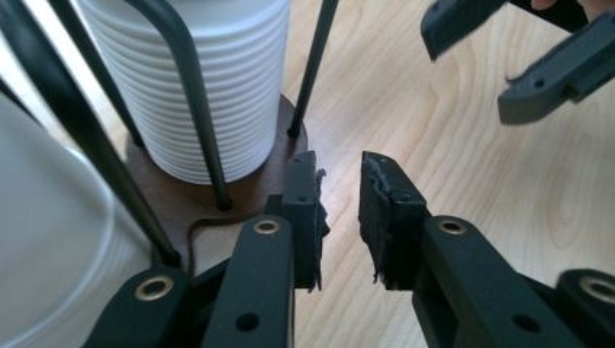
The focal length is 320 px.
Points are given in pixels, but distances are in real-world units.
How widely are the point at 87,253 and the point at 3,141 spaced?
42mm

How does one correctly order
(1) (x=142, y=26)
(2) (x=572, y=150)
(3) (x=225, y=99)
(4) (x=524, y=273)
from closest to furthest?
(1) (x=142, y=26) < (3) (x=225, y=99) < (4) (x=524, y=273) < (2) (x=572, y=150)

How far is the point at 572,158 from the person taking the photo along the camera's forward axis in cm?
24.8

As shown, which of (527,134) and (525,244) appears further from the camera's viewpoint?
(527,134)

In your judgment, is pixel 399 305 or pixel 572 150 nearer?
pixel 399 305

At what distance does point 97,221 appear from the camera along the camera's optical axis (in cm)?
10.1

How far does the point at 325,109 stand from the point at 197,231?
124mm

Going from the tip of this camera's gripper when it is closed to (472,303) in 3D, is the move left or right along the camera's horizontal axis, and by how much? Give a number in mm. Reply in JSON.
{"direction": "right", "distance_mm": 17}

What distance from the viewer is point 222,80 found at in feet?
0.381

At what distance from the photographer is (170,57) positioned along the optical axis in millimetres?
104

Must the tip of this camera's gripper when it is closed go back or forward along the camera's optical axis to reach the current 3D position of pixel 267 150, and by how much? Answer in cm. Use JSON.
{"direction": "forward", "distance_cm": 7.4}

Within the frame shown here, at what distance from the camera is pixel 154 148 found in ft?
0.520

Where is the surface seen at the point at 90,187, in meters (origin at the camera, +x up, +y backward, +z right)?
(-0.004, -0.102, -0.071)

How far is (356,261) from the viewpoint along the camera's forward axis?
7.03 inches

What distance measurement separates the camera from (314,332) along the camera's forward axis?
0.515ft

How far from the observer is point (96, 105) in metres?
0.206

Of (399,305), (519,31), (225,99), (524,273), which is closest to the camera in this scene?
(225,99)

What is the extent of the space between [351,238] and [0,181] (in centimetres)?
15.4

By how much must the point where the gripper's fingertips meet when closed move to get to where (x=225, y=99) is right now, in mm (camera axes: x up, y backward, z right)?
(32, -13, -42)

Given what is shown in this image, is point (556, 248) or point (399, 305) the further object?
point (556, 248)

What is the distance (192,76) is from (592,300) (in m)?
0.102

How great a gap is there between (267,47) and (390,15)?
238 millimetres

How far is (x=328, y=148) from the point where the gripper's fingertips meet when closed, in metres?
0.106

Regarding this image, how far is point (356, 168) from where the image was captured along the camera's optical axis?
0.692 feet

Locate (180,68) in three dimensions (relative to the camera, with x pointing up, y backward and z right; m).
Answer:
(0.029, -0.088, -0.035)

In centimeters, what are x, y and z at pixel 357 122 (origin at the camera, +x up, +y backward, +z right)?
(3.8, -23.2, 3.7)

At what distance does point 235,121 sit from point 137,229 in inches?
2.40
